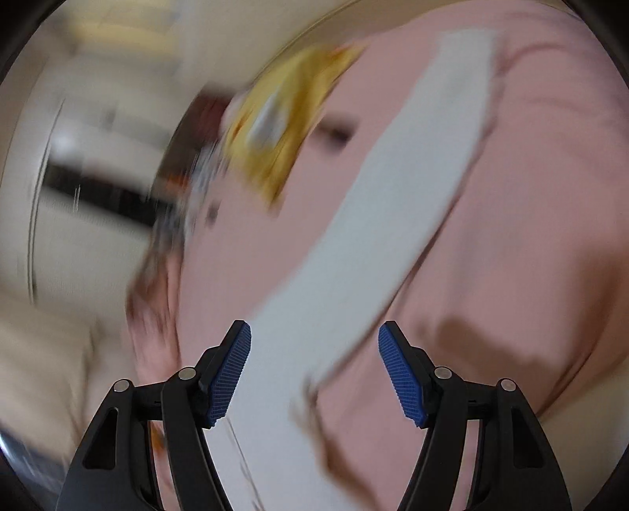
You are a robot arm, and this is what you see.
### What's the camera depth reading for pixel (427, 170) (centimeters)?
21.8 cm

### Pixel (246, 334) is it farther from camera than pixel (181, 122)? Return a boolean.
false

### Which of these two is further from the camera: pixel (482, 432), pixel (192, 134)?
pixel (192, 134)

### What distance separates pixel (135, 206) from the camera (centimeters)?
135.9 cm

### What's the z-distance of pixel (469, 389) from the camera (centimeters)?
6.6 cm

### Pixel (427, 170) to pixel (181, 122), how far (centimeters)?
166.6 cm

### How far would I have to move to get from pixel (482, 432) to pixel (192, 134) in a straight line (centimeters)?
202.0 cm

